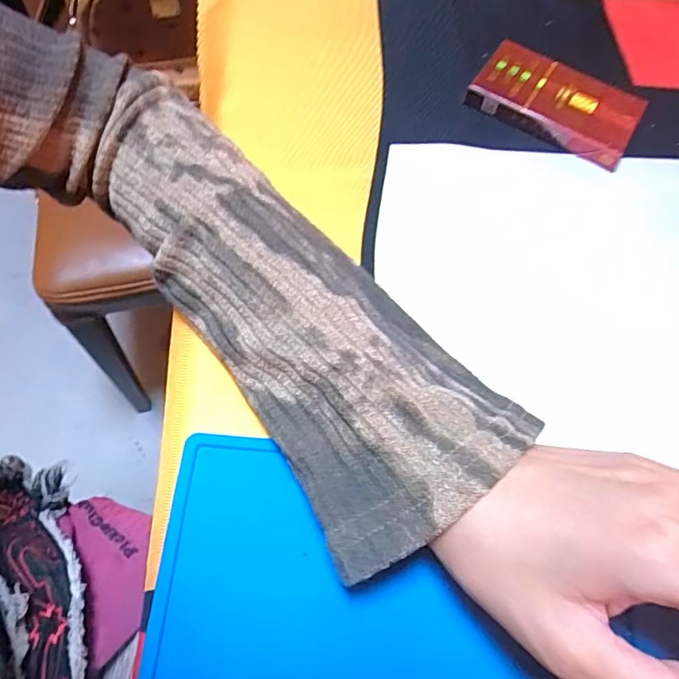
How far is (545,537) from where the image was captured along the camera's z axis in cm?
17.2

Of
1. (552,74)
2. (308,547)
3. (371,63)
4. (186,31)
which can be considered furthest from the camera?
(186,31)

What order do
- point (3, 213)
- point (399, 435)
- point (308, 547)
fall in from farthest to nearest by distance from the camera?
point (3, 213) > point (308, 547) > point (399, 435)

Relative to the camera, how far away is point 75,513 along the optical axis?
0.394m

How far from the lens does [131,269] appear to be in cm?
63.9

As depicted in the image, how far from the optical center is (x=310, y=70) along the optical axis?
1.539 ft

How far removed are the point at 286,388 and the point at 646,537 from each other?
137mm

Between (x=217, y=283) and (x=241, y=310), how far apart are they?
17 mm

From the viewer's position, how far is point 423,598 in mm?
217

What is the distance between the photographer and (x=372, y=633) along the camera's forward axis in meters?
0.211

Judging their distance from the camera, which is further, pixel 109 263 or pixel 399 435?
pixel 109 263

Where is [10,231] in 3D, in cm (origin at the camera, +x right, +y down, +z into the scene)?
(-67.6, -22.2, 111.9)

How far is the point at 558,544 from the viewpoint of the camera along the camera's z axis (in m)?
0.168

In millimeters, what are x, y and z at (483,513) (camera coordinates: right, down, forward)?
(49, 59, 184)

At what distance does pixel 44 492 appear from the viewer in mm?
386

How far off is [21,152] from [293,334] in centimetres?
14.0

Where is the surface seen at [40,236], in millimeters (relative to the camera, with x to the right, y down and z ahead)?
(-331, -114, 603)

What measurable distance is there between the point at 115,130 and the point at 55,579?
0.879 ft

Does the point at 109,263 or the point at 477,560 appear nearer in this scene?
the point at 477,560

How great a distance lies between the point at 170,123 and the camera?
25.3 cm

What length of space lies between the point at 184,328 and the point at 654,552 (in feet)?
0.699

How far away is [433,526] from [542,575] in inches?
1.44
